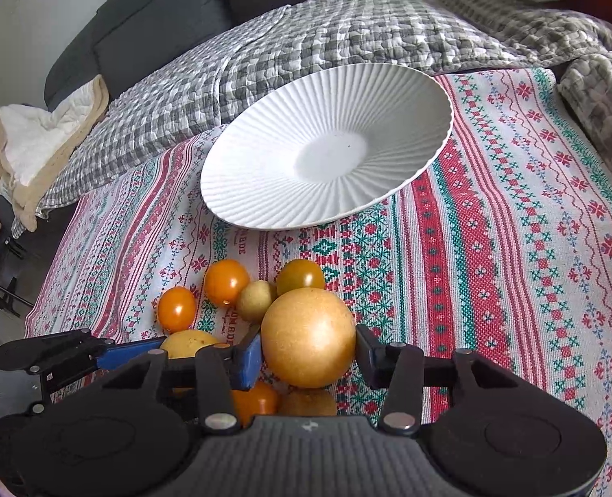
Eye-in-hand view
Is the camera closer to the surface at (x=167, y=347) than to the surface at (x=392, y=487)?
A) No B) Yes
A
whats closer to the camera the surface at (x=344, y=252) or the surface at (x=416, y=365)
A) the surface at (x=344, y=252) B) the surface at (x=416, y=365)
B
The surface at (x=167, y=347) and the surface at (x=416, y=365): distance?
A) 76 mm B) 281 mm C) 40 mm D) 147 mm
D
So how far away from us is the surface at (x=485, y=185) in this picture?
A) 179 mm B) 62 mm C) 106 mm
A
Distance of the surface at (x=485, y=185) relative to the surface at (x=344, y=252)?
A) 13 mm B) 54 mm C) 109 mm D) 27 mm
C
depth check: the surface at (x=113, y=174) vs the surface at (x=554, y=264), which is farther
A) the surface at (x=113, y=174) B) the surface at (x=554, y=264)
A
